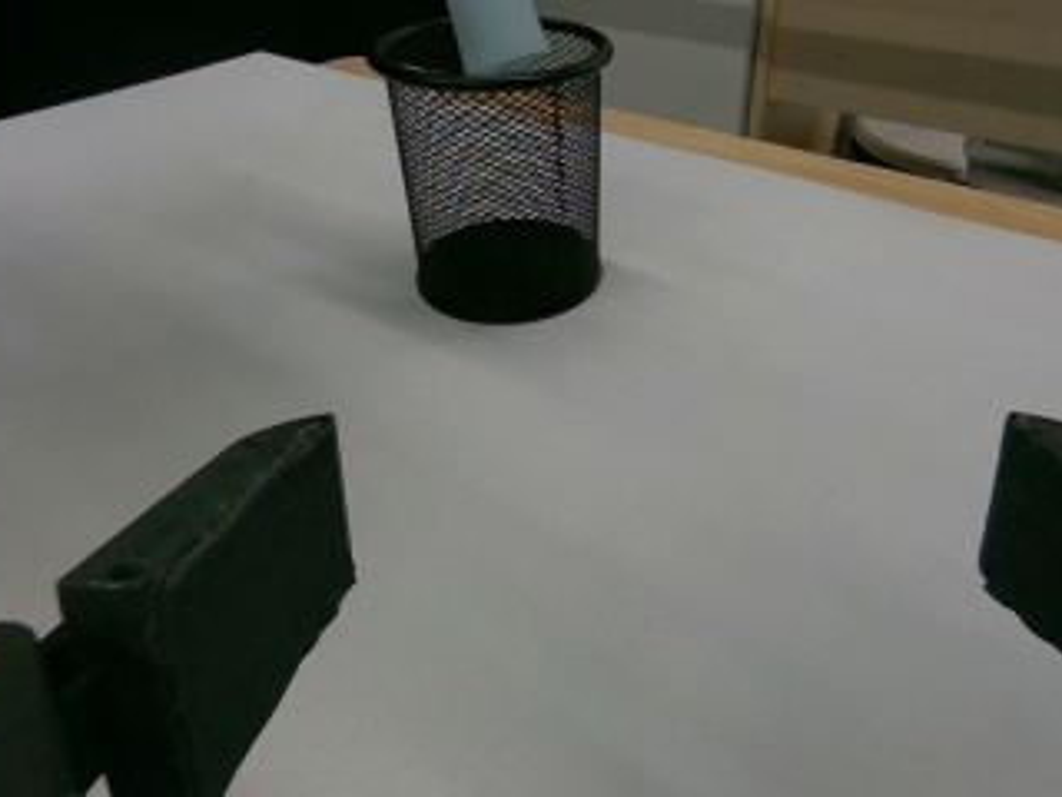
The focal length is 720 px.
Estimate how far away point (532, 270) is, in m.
0.287
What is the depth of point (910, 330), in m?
0.293
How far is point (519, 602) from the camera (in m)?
0.194
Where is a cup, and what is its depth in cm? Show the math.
Location: (502, 164)
Endpoints: (399, 162), (599, 162)
Size in the image = 599 - 399 = 200 px
True size: about 7.6 cm
Depth = focal length * true size / size in the image = 720 * 7.6 / 200 = 27.4 cm
